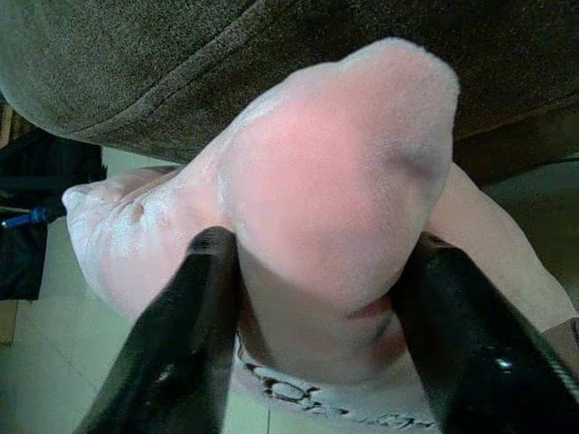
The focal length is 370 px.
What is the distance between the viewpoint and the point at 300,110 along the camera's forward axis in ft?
0.23

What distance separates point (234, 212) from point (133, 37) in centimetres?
10.7

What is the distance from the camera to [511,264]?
0.387 feet

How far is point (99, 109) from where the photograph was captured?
7.59 inches

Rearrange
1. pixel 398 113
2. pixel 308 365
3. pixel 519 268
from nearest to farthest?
pixel 398 113
pixel 308 365
pixel 519 268

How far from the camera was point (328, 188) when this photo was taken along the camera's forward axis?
66 mm

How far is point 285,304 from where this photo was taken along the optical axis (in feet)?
0.26

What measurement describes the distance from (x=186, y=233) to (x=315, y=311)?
0.196 feet

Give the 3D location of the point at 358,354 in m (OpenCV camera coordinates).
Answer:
(0.017, 0.034, 0.087)

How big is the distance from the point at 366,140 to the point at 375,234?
0.057ft

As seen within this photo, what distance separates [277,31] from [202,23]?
27mm

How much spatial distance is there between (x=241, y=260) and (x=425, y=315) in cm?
4.0

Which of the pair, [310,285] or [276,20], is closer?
[310,285]

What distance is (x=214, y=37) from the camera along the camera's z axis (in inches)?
5.22

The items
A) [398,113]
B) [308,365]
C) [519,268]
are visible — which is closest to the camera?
[398,113]

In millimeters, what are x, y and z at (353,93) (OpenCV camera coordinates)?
(12, -22, 67)

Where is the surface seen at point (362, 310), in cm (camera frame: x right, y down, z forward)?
(1.6, 2.1, 7.7)

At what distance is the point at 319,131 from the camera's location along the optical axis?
0.220ft

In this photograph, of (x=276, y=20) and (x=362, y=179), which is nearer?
(x=362, y=179)

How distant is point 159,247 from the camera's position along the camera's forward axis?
13.0cm

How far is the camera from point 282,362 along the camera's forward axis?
93mm

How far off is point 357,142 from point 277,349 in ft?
0.18

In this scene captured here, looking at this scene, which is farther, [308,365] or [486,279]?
[308,365]
